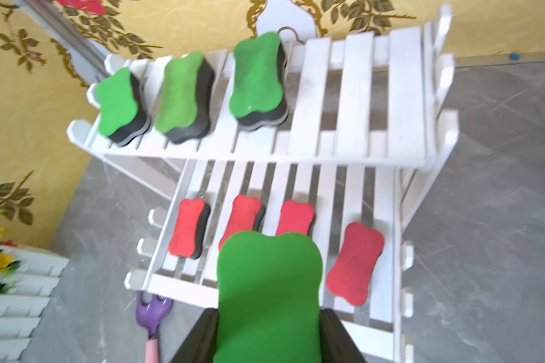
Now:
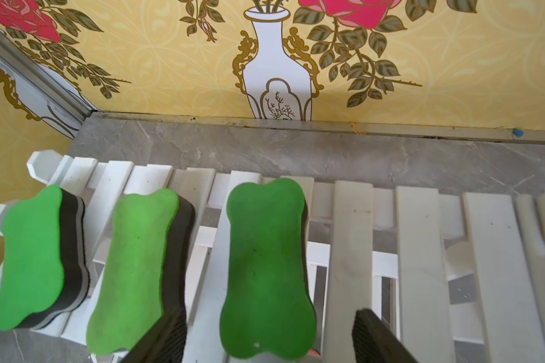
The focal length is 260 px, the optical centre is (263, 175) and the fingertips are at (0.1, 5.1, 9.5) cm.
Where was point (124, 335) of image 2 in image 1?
[176, 119]
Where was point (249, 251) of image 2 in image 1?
[246, 70]
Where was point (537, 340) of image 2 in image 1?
[417, 95]
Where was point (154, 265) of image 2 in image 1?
[190, 87]
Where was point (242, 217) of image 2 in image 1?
[242, 55]
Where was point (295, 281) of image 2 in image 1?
[272, 76]
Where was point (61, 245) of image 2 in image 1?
[133, 93]
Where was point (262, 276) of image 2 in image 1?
[253, 78]
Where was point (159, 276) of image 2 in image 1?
[194, 91]
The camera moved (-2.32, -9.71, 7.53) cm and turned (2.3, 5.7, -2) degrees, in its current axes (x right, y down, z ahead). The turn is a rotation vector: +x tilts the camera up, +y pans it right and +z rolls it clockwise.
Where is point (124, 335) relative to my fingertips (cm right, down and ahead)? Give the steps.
Same point in image 1: (176, 119)
Lens distortion: small
With the camera's turn undone = (176, 119) rotated by (-2.3, -5.7, 2) degrees = (149, 124)
Parallax in y = 124 - 335 = -211 px
Pixels from centre = 124 - 175 = -51 px
Depth = (focal length * move down - pixels from centre * move ahead) / parallax = (260 * (-9.71) - (-51) * 7.53) / (-211) = (-2524.6 - (-384.03)) / (-211) = -2140.57 / (-211) = 10.1 cm
Right of the camera ~ -5.4 cm
Down from the camera ~ 5.8 cm
From the fingertips = (right, down, depth) - fingertips = (-5.4, 5.8, 10.1) - (0.1, 5.1, 9.5) = (-5.5, 0.7, 0.6) cm
Between the fingers? no
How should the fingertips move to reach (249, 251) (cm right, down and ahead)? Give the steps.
Same point in image 1: (246, 70)
Lens distortion: small, but non-square pixels can throw off triangulation
Depth by eye ~ 11.6 cm
Right of the camera ~ -0.6 cm
Down from the camera ~ 3.2 cm
From the fingertips = (right, down, depth) - fingertips = (-0.6, 3.2, 11.6) - (0.1, 5.1, 9.5) = (-0.7, -1.9, 2.1) cm
Between the fingers? no
